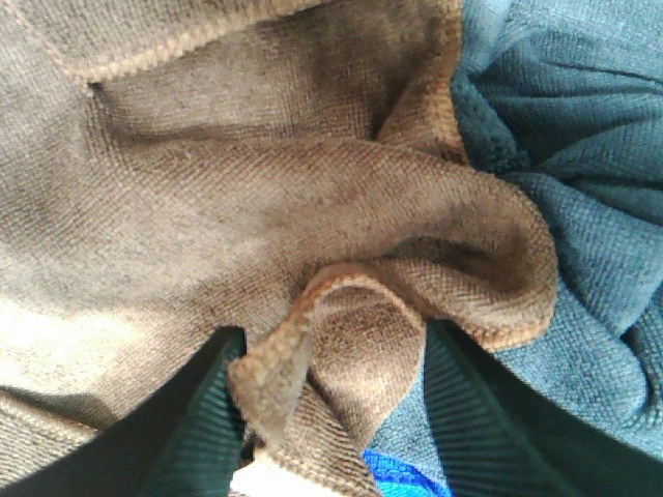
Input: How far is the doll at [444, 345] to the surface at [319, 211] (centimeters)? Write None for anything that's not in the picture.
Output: None
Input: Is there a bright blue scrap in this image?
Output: yes
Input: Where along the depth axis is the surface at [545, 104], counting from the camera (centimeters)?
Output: 14.3 centimeters
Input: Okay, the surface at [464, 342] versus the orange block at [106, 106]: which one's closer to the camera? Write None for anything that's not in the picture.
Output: None
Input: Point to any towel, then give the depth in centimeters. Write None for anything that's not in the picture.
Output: [208, 207], 12.2 centimeters
